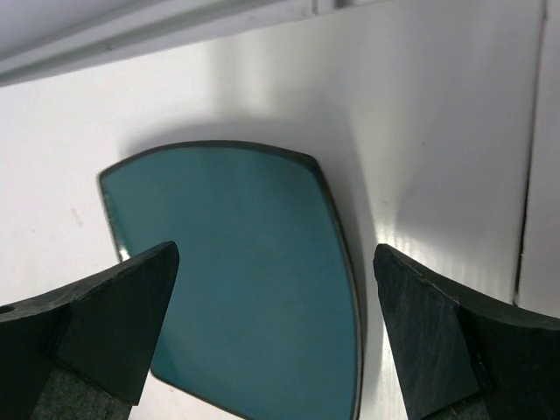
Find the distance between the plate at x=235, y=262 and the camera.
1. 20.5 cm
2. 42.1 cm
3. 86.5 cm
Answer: 1
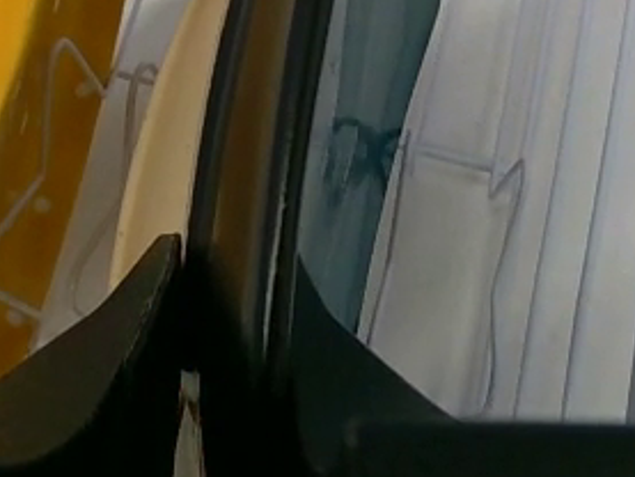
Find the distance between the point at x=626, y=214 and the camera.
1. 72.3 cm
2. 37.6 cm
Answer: 2
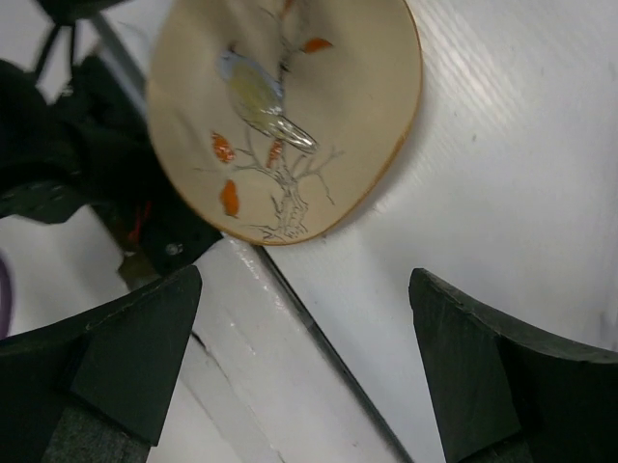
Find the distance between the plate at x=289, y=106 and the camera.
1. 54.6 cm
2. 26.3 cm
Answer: 2
